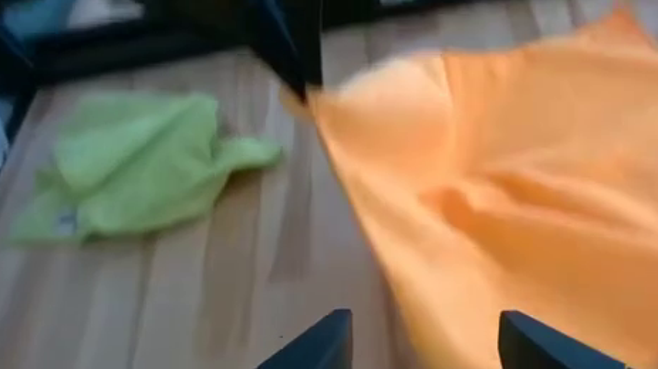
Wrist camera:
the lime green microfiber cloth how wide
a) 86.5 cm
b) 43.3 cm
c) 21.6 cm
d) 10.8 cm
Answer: c)
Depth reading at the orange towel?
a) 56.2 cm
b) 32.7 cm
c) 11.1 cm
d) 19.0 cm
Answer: b)
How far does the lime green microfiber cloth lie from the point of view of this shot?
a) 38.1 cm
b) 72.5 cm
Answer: a)
